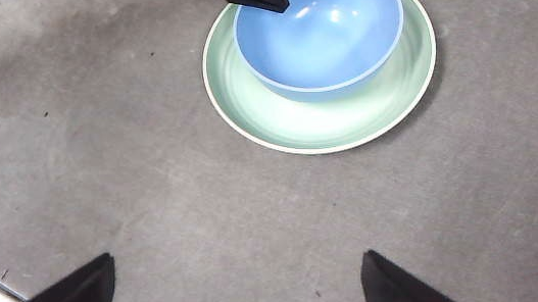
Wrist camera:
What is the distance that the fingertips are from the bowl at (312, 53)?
33.6 centimeters
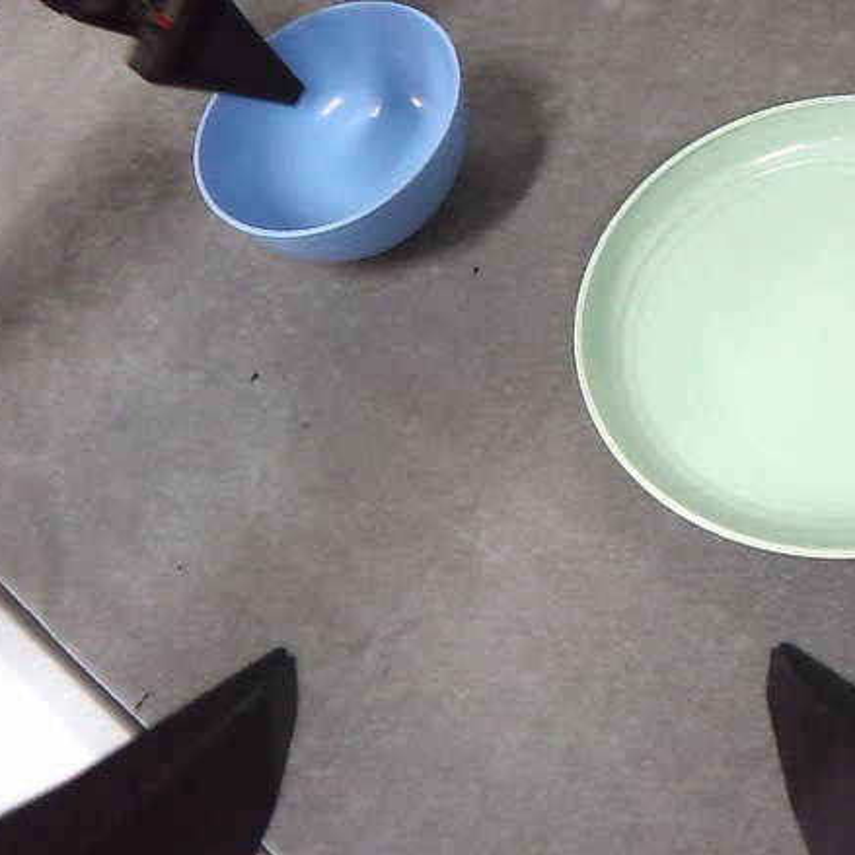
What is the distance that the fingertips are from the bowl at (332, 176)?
39.8 centimeters
